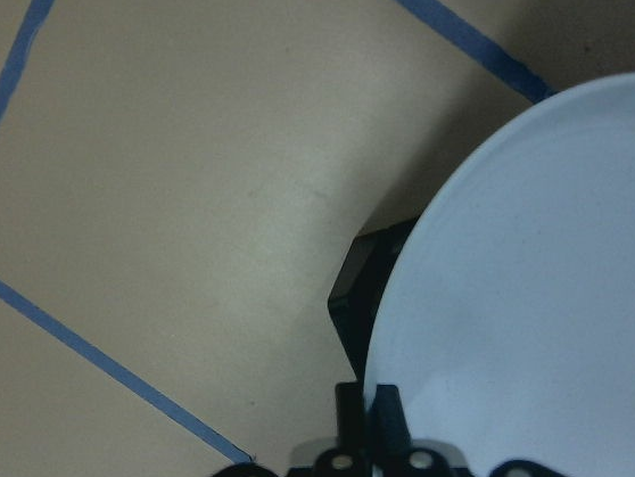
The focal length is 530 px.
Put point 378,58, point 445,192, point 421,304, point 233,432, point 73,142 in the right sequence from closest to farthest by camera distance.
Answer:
1. point 445,192
2. point 421,304
3. point 378,58
4. point 73,142
5. point 233,432

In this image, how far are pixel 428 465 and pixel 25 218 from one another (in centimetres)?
24.0

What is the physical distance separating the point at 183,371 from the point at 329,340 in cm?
8.1

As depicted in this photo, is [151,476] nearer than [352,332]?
No

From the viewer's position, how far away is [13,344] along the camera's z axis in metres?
0.293

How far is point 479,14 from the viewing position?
0.207 meters

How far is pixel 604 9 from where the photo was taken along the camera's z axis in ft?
0.652

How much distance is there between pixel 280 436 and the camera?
0.280 m

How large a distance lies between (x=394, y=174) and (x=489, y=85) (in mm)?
53

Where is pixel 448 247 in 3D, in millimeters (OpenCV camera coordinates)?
(44, 3, 175)

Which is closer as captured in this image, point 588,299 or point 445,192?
point 445,192

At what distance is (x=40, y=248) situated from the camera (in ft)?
0.896

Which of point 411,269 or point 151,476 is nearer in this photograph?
point 411,269

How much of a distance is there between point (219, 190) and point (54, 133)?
0.085 metres

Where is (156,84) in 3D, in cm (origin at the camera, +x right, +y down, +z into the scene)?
(-7.3, -6.9, 23.8)

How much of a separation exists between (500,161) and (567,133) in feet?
0.077

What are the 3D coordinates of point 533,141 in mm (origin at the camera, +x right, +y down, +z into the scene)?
(69, -31, 166)

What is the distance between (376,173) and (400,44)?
54 mm

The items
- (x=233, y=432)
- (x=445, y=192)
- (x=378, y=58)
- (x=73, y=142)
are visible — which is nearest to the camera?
(x=445, y=192)

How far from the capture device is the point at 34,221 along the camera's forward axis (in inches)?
10.59

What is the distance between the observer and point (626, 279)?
19.2 centimetres

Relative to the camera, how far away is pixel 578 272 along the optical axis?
0.619 feet

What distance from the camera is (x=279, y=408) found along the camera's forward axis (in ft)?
0.903
